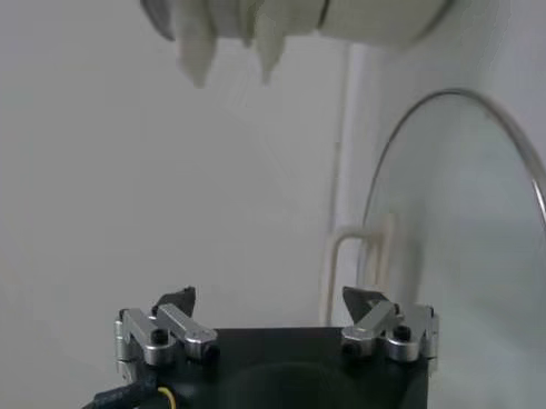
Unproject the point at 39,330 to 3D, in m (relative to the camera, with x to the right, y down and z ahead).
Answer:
(-0.436, 0.236, 0.649)

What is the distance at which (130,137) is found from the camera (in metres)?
0.617

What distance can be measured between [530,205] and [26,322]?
77.9cm

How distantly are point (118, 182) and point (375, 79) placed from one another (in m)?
0.447

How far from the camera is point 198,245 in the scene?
638 mm

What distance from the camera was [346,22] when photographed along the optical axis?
26.8 cm

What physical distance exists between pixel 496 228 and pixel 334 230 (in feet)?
1.403

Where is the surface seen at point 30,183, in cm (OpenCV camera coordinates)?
(-42.8, -3.6, 61.6)

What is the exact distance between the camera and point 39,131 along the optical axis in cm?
60.4

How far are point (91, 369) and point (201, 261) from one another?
0.300 metres

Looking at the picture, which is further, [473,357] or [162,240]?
[162,240]

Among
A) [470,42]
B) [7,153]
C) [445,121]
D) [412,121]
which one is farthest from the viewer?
[7,153]

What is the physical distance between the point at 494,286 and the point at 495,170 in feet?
0.203

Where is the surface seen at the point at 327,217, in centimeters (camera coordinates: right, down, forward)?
(9.2, 2.2, 63.3)

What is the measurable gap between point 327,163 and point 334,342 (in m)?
0.482

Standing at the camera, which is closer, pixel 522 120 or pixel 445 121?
pixel 522 120

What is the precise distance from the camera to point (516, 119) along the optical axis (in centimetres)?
19.3

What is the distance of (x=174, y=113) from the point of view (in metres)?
0.615

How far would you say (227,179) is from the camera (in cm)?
62.7

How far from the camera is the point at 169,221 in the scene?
2.079 feet

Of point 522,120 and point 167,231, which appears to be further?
point 167,231

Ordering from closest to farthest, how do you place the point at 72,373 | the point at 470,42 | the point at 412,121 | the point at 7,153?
the point at 470,42, the point at 412,121, the point at 7,153, the point at 72,373

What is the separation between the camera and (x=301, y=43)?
23.84 inches
